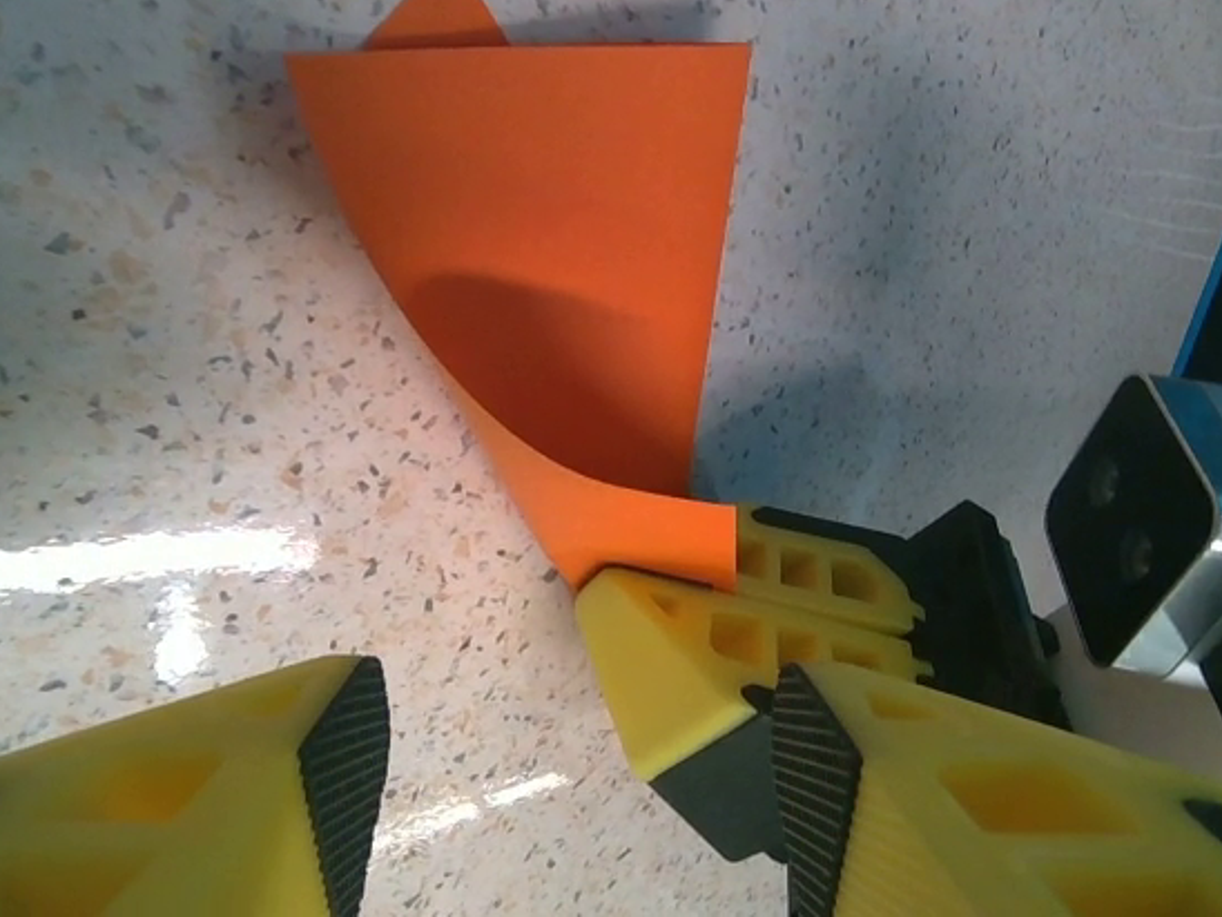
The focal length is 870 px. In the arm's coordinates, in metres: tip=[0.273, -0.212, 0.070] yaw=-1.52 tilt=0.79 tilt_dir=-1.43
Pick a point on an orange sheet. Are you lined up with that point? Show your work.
Orange sheet: pixel (536, 192)
Where the gripper would land if it went straight down: (300, 492)
Error right in the picture ~ 0.046 m
Error up in the picture ~ 0.040 m
Picture right, in the arm's axes = (cos(yaw), sin(yaw)) = (cos(-1.52), sin(-1.52)) = (0.051, -0.999)
Picture up, in the arm's axes = (-sin(yaw), cos(yaw)) = (0.999, 0.051)
Move = error right * picture right + error up * picture up = 0.046 * (0.051, -0.999) + 0.040 * (0.999, 0.051) = (0.042, -0.044) m
Goal = tip + move = (0.273, -0.212) + (0.042, -0.044) = (0.315, -0.256) m
Length of the move = sqrt(0.042**2 + (-0.044)**2) = 0.061 m
Lined up (within 0.02 m)? 0.061 >= 0.02, so no
